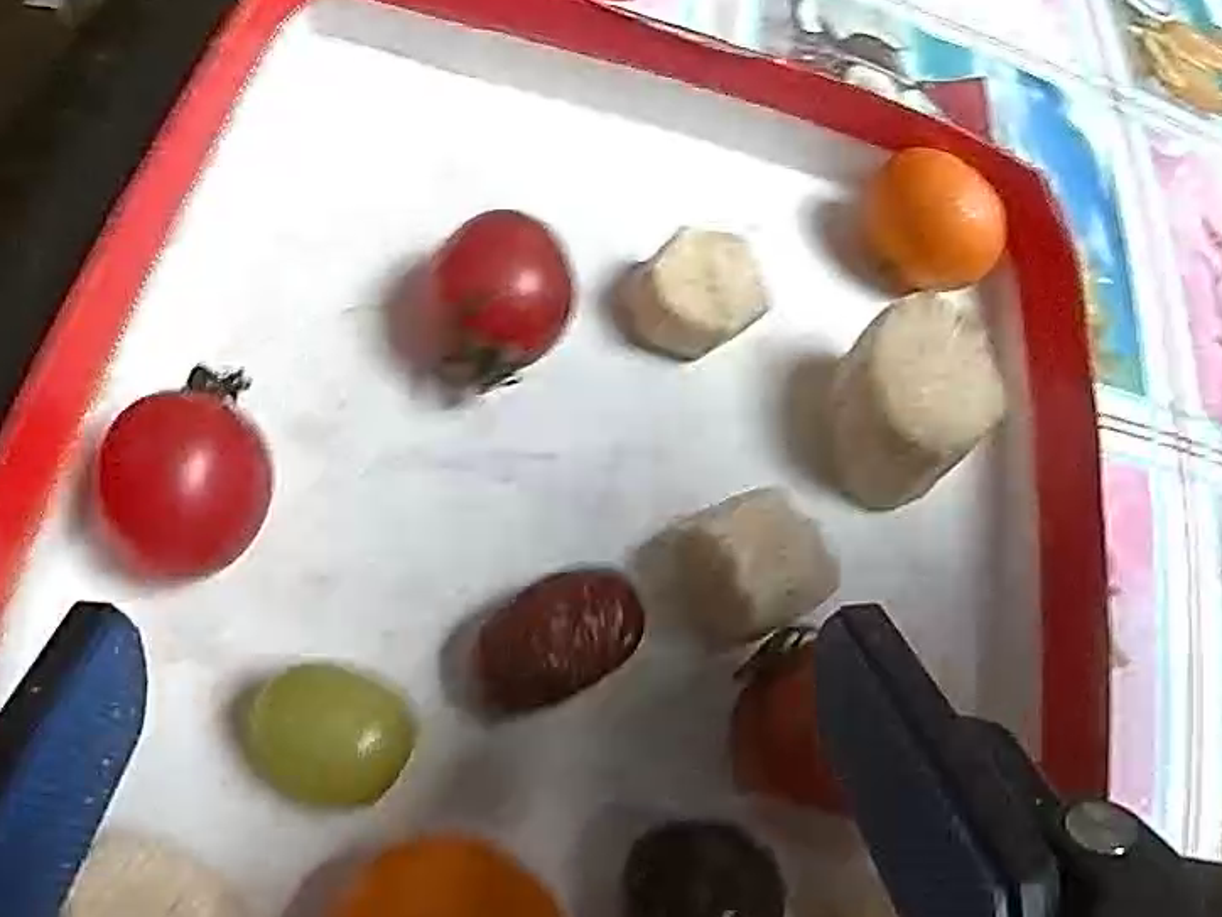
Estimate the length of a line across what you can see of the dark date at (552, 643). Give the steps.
Actual size ≈ 2.1 cm
Opposite edges: (520, 588), (581, 693)
Apparent size = √((581 − 520)² + (693 − 588)²) = 121 px
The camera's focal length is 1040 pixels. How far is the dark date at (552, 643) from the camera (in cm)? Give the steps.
Distance = focal length × actual size ÷ apparent size = 1040 × 2.1 ÷ 121 = 18.0 cm
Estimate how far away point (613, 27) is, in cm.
23.5
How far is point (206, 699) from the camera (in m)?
0.167
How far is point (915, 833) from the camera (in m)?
0.082
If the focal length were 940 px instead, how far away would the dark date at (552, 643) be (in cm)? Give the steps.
Distance = focal length × actual size ÷ apparent size = 940 × 2.1 ÷ 121 = 16.3 cm
